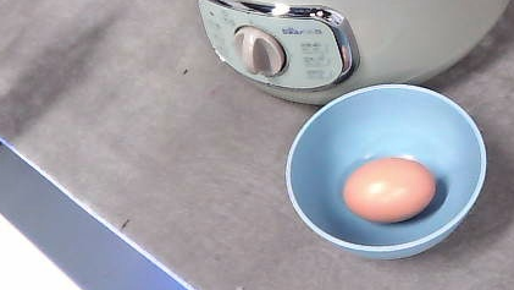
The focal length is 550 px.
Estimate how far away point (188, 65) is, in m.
0.509
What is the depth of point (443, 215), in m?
0.347
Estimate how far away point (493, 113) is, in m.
0.396
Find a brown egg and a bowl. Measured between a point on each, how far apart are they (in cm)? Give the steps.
Brown egg: at (390, 190), depth ~ 35.5 cm
Bowl: at (320, 182), depth ~ 38.5 cm
Gap across the image ~ 4.1 cm
Depth gap = 38.5 - 35.5 = 3.0 cm
Total distance = sqrt(gap across the image**2 + depth gap**2) = sqrt(4.1**2 + 3.0**2) = 5.1 cm
